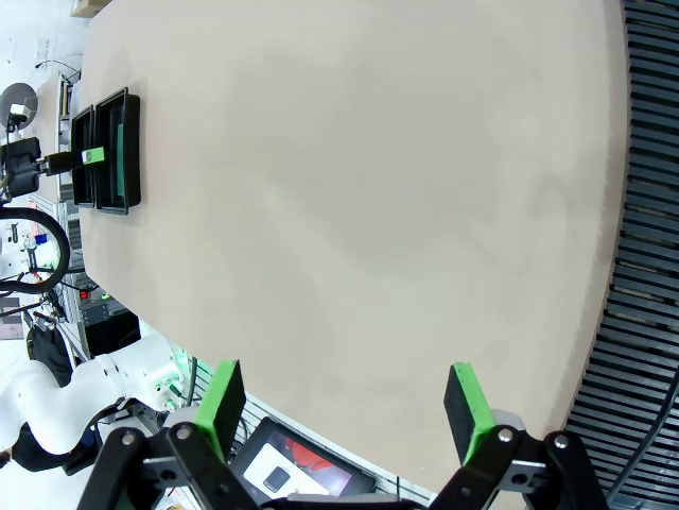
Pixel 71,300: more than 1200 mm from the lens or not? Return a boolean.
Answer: True
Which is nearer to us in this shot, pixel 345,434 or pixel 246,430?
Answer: Pixel 345,434
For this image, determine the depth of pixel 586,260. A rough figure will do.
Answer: 205 mm
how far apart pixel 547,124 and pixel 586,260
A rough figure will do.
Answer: 89 mm
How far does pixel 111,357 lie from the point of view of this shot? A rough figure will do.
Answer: 736 mm
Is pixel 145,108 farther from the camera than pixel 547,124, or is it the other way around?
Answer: Pixel 145,108
